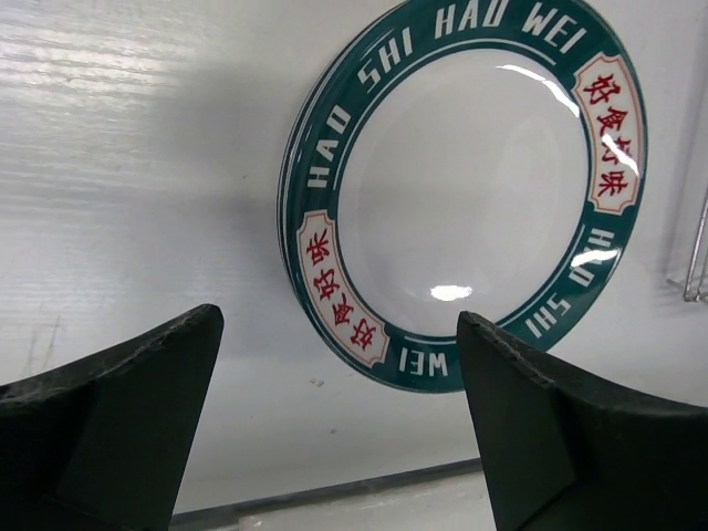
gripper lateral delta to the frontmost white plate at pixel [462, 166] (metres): right: 0.065
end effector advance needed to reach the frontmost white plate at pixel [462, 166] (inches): 4.5
